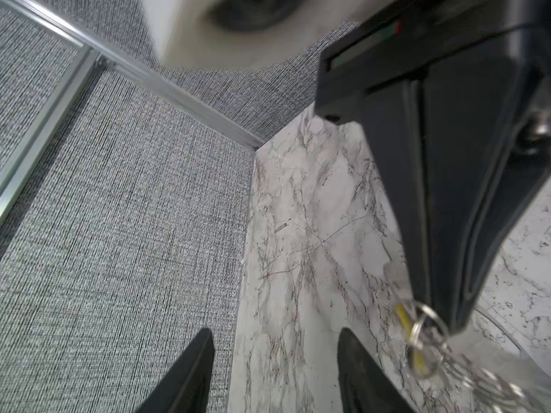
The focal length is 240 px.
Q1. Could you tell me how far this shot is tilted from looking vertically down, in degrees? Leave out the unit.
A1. 56

